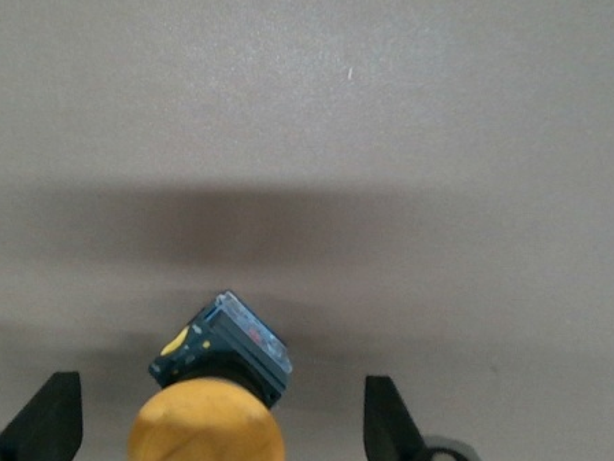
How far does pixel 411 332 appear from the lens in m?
0.21

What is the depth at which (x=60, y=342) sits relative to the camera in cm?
20.1

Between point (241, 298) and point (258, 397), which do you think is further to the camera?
point (241, 298)

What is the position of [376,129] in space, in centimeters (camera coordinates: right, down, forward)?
(2.5, -3.7, 19.5)

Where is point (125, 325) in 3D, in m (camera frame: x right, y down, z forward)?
(-0.070, 0.037, 0.201)

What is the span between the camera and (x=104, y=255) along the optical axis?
0.20 m

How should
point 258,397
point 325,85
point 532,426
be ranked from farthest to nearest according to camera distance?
point 532,426 → point 325,85 → point 258,397

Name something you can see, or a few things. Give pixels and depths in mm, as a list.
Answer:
- yellow button [207,446]: 128 mm

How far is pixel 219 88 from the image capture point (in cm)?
18.9

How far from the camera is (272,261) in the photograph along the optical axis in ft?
0.66

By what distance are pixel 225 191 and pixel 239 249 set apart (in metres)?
0.02

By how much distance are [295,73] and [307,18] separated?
2.0cm

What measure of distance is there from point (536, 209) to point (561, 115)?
3.5 cm

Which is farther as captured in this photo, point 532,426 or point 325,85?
point 532,426

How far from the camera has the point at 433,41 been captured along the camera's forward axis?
0.626 feet

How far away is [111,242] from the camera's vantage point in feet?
0.64

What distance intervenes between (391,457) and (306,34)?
138 millimetres

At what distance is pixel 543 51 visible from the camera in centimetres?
19.4
